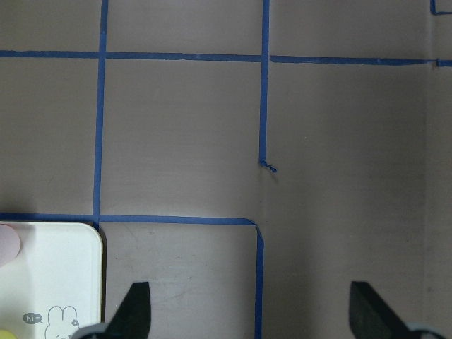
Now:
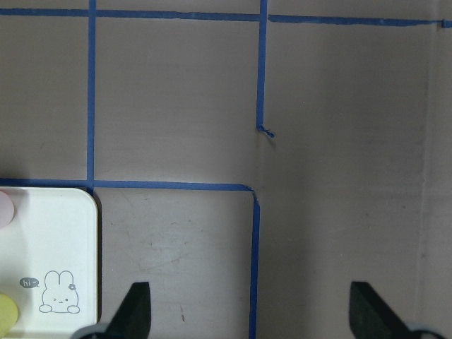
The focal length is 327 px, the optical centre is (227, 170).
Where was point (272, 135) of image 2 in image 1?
[275, 170]
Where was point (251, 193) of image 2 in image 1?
[254, 227]
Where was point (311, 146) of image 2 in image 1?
[313, 181]
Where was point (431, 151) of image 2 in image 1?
[432, 185]
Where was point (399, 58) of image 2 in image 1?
[397, 96]
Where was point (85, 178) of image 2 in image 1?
[90, 212]
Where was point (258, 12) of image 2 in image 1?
[259, 53]
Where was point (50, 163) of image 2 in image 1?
[57, 198]
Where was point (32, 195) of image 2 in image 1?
[38, 230]
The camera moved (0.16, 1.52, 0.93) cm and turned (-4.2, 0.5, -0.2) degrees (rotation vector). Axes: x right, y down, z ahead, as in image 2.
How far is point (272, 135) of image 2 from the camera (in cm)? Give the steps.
Same point in image 1: (275, 170)
Lens distortion: small
Corrected for the turn = (275, 170) rotated by (4.2, -0.5, 0.2) degrees = (272, 146)
Shift in y = 146 - 135 = 11 px
Pixels from centre = 146 - 170 = -24 px
Depth = (focal length · move down - pixels from centre · move ahead) / shift = (327 · 1.52 - (-24) · 0.93) / 11 = (497.04 - (-22.32)) / 11 = 519.36 / 11 = 47.2 cm
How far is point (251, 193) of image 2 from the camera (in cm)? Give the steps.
Same point in image 1: (254, 227)
Lens distortion: small
Corrected for the turn = (254, 227) rotated by (4.2, -0.5, 0.2) degrees = (251, 203)
Shift in y = 203 - 193 = 10 px
Pixels from centre = 203 - 170 = 33 px
Depth = (focal length · move down - pixels from centre · move ahead) / shift = (327 · 1.52 - 33 · 0.93) / 10 = (497.04 - 30.69) / 10 = 466.35 / 10 = 46.6 cm
